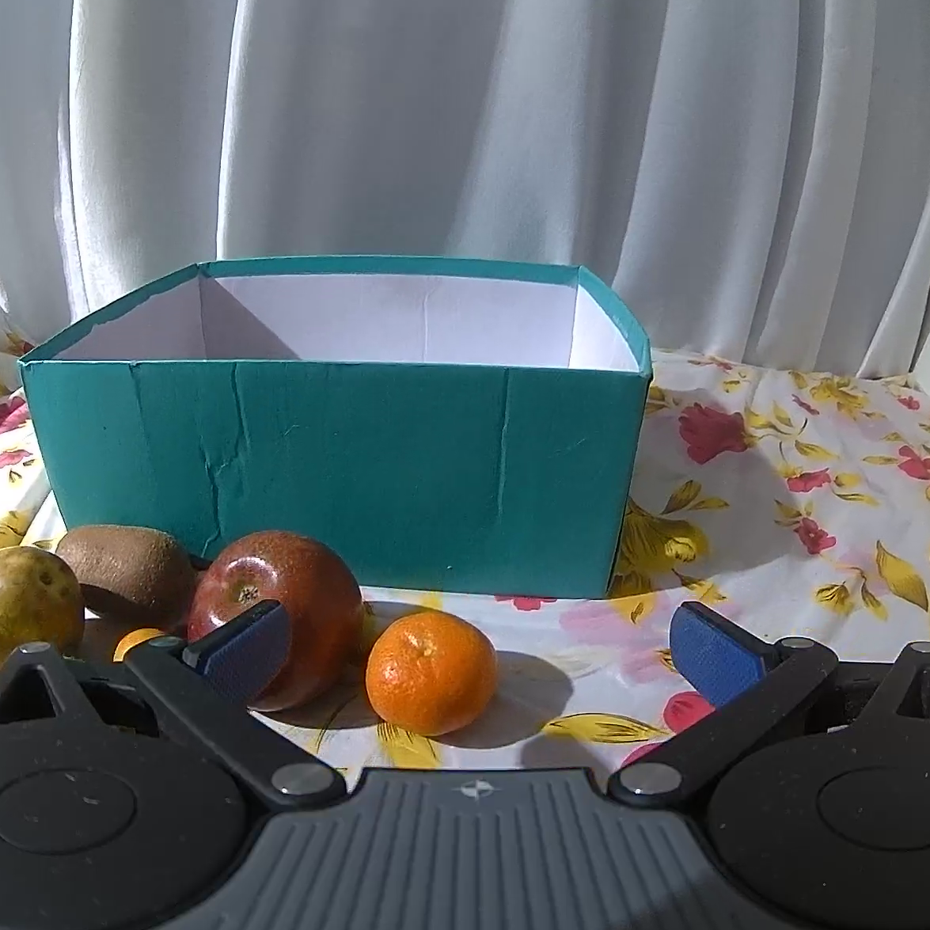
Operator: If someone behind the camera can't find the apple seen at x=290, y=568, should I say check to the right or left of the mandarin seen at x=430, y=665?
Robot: Left
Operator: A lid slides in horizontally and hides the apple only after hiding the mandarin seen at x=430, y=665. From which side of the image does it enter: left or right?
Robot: Right
